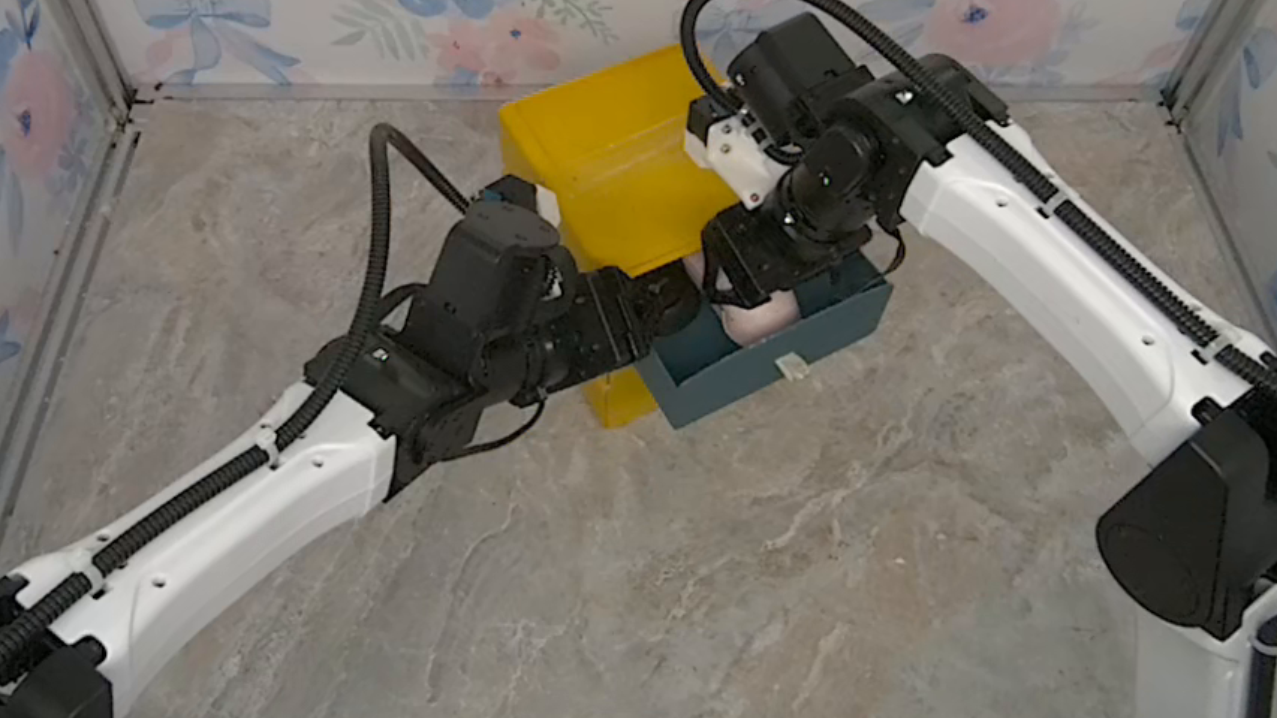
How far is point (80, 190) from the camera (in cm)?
121.5
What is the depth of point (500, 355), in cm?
66.7
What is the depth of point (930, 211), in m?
0.588
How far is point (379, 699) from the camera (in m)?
0.838
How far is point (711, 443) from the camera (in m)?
0.971
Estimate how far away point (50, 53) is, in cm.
114.7
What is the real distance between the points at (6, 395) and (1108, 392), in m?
0.955
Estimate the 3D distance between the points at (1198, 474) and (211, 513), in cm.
43.1
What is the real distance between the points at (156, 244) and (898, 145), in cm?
79.4
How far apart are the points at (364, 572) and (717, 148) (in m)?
0.446
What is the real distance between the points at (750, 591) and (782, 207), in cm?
35.2
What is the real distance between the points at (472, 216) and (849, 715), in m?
0.496
